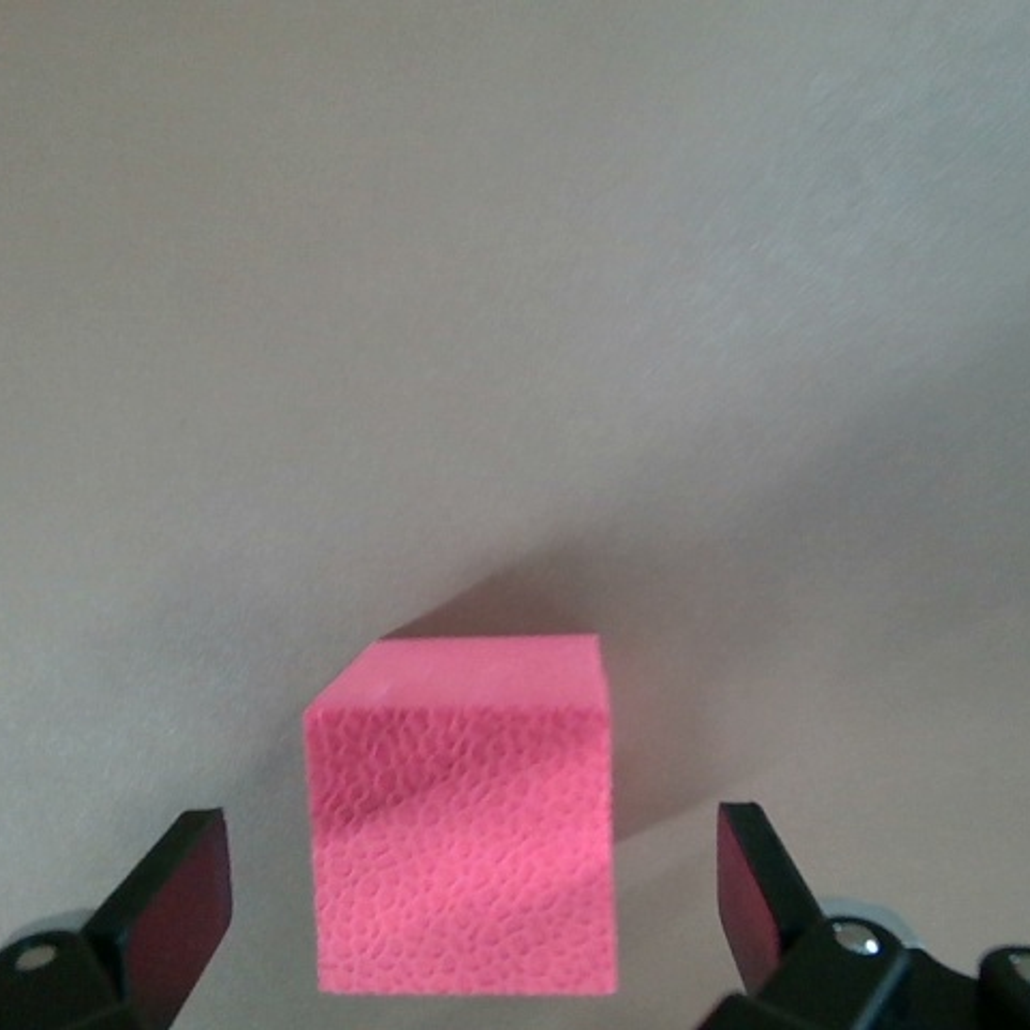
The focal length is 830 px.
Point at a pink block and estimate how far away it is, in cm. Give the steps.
Location: (460, 752)
Endpoints: (312, 821), (610, 813)
Size in the image = √((610 − 312)² + (821 − 813)²) = 298 px
True size ≈ 5.9 cm
Depth = focal length × true size ÷ size in the image = 830 × 5.9 ÷ 298 = 16.4 cm
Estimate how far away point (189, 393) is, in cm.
22.1
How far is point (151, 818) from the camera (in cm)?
23.1
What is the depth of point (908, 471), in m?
0.211
